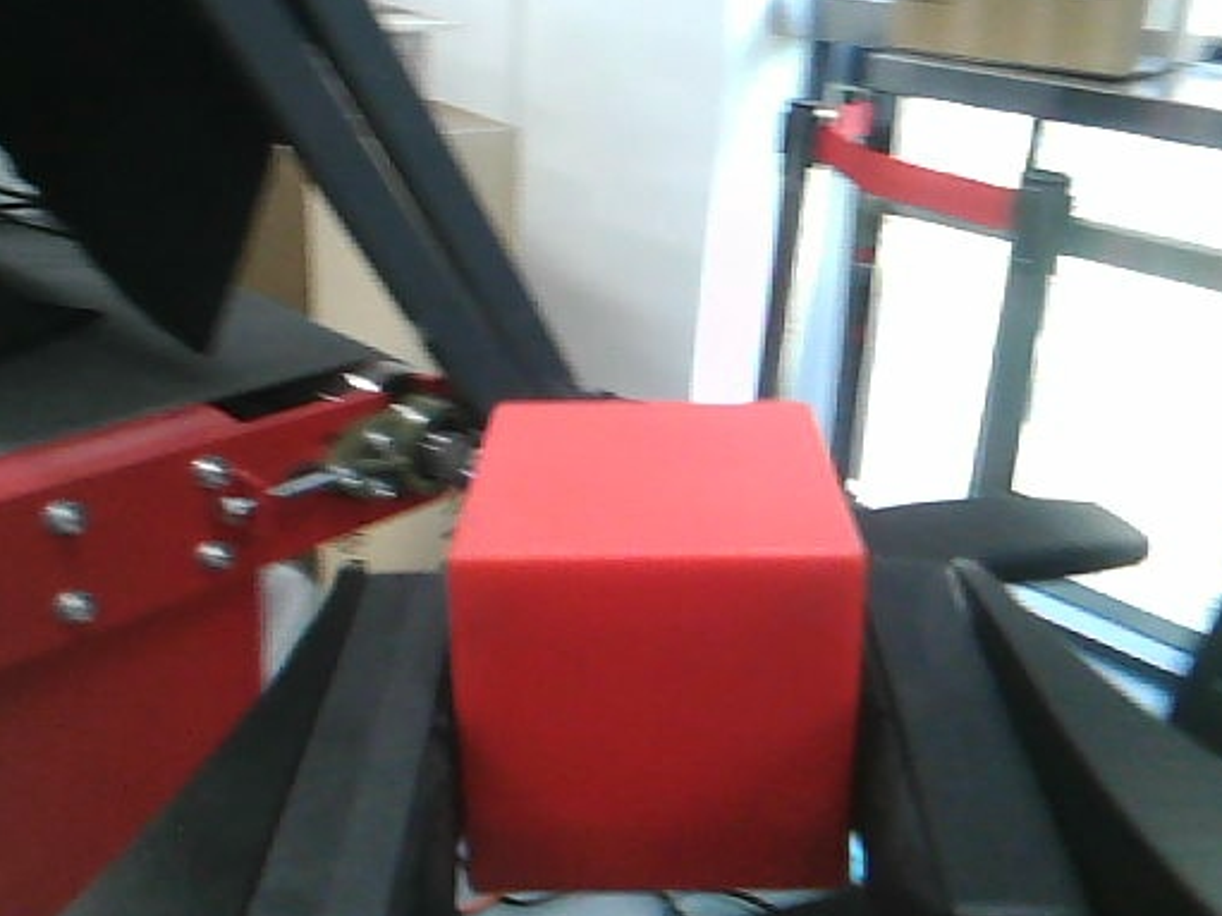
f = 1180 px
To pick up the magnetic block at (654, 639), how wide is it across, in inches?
Just about 1.3 inches.
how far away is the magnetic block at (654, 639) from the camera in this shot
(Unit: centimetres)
Estimated at 9.1 centimetres.
